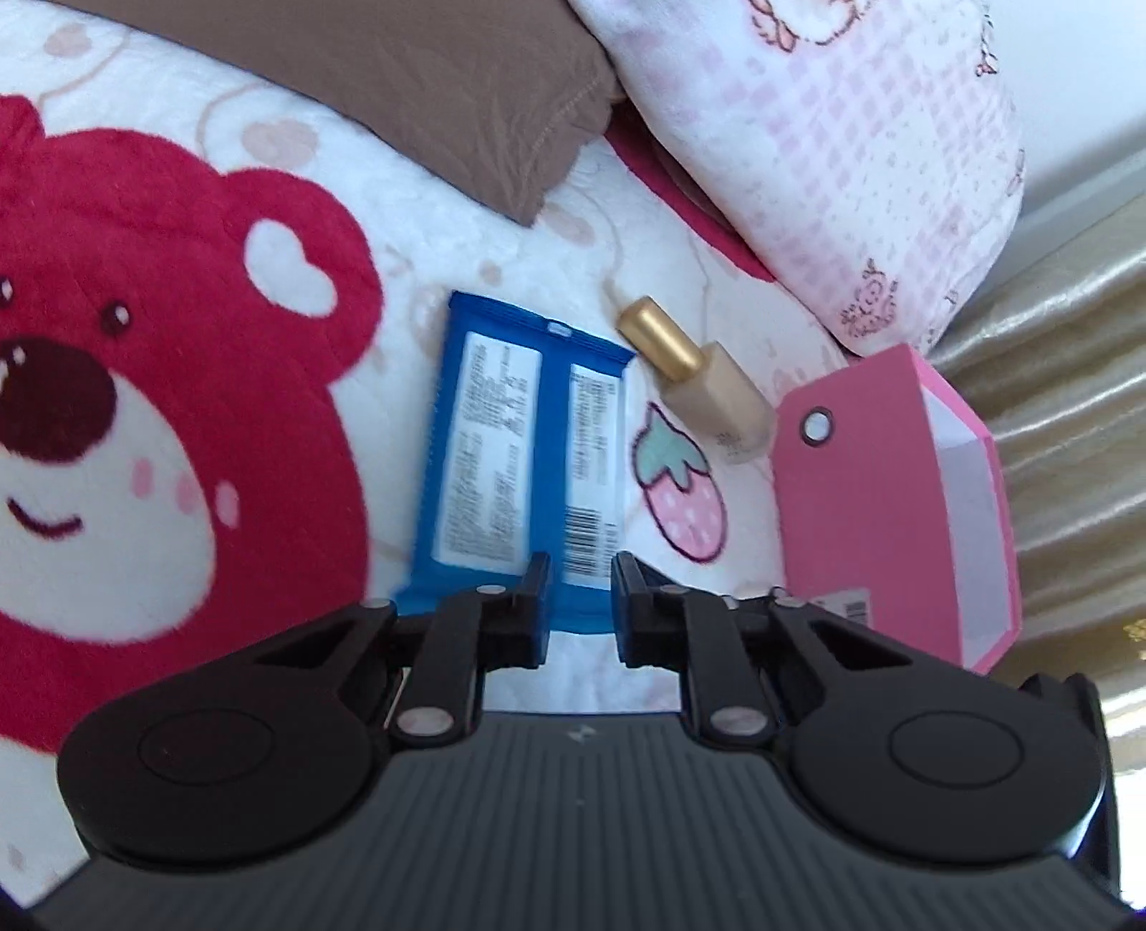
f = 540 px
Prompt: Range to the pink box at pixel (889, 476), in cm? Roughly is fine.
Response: roughly 26cm

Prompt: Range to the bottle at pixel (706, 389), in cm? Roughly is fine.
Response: roughly 27cm

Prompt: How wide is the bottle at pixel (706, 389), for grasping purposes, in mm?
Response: roughly 44mm

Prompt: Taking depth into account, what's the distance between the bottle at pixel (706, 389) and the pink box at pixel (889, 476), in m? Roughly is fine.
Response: roughly 0.12m

